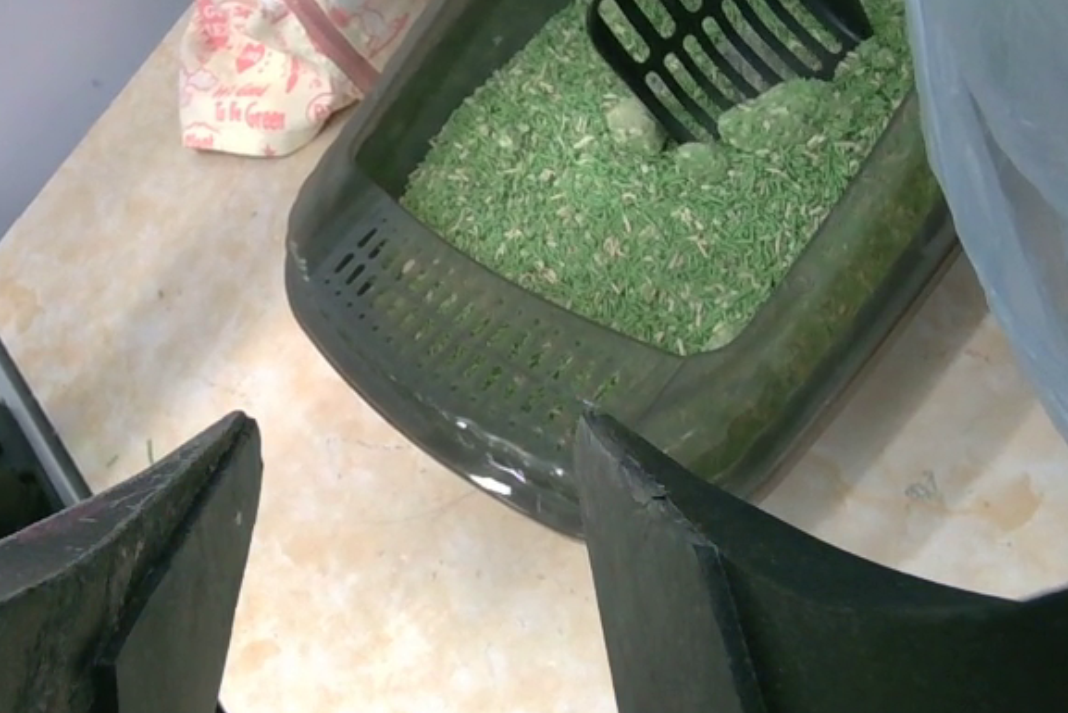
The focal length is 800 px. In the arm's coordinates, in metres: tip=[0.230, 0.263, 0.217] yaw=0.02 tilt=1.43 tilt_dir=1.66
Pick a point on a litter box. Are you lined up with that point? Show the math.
Litter box: pixel (484, 367)
Going straight down, the gripper lands at: (674, 615)
Gap right in the image ≈ -0.042 m
Gap up in the image ≈ 0.081 m
Image right, in the arm's axes = (cos(yaw), sin(yaw)) = (cos(0.02), sin(0.02)) = (1.000, 0.020)
Image up, in the arm's axes = (-sin(yaw), cos(yaw)) = (-0.020, 1.000)
Move = gap right × image right + gap up × image up = -0.042 × (1.000, 0.020) + 0.081 × (-0.020, 1.000) = (-0.044, 0.080) m
Target = tip + move = (0.230, 0.263) + (-0.044, 0.080) = (0.186, 0.343) m
Distance to move = √((-0.044)² + 0.080²) = 0.091 m
Lined up (within 0.02 m)? 0.091 ≥ 0.02, so no
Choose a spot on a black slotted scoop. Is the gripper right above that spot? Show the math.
Black slotted scoop: pixel (728, 15)
Going straight down, the gripper lands at: (674, 615)
Gap right in the image ≈ 0.074 m
Gap up in the image ≈ 0.253 m
Image right, in the arm's axes = (cos(yaw), sin(yaw)) = (cos(0.02), sin(0.02)) = (1.000, 0.020)
Image up, in the arm's axes = (-sin(yaw), cos(yaw)) = (-0.020, 1.000)
Move = gap right × image right + gap up × image up = 0.074 × (1.000, 0.020) + 0.253 × (-0.020, 1.000) = (0.069, 0.254) m
Target = tip + move = (0.230, 0.263) + (0.069, 0.254) = (0.299, 0.517) m
Distance to move = √(0.069² + 0.254²) = 0.263 m
Lined up (within 0.02 m)? 0.263 ≥ 0.02, so no
